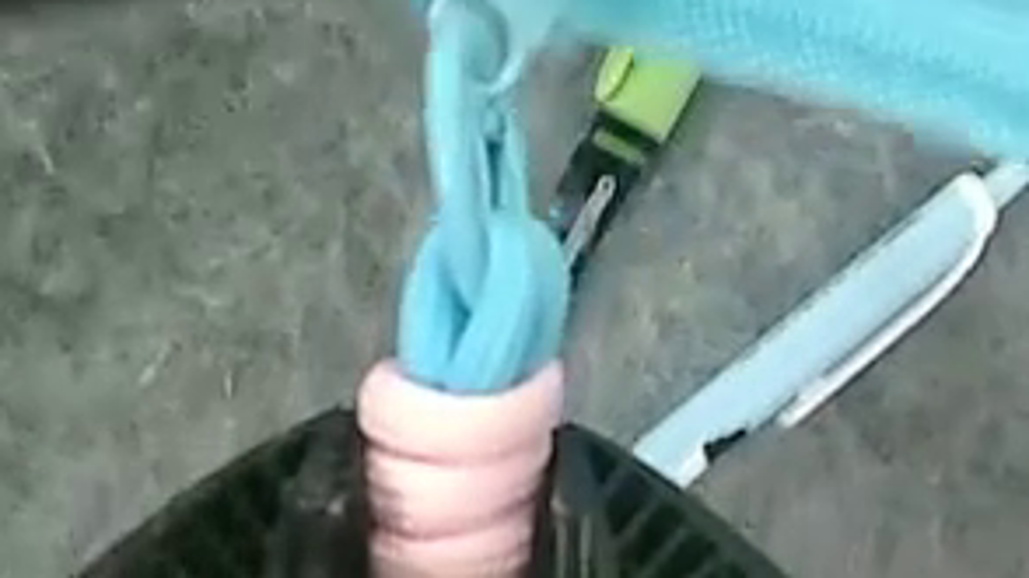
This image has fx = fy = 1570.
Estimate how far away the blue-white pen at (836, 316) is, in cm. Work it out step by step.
Physical size ≈ 1.6 cm
Edge pixels: (814, 290), (872, 360)
Size in pixels = √((872 - 814)² + (360 - 290)²) = 91 px
Distance = focal length × physical size / size in pixels = 1570 × 1.6 / 91 = 27.6 cm
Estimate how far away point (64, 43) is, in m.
0.247
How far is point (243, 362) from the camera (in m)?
0.254
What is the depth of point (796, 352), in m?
0.258
